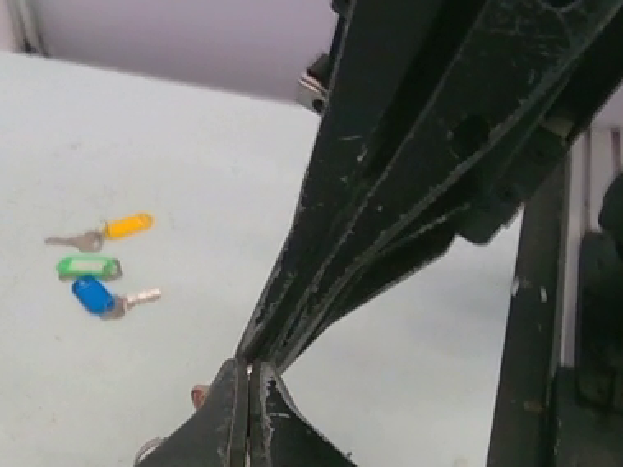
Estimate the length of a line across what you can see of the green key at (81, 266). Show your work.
Real size ≈ 5.6 cm
Opposite edges: (56, 266), (120, 266)
Size in the image = 120 − 56 = 64 px
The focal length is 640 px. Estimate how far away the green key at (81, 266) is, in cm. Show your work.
Distance = focal length × real size / size in the image = 640 × 5.6 / 64 = 56.0 cm
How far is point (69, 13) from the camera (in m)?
0.87
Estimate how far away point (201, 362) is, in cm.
48.1
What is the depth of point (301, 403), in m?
0.45
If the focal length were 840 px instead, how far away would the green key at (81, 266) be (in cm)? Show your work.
Distance = focal length × real size / size in the image = 840 × 5.6 / 64 = 73.5 cm
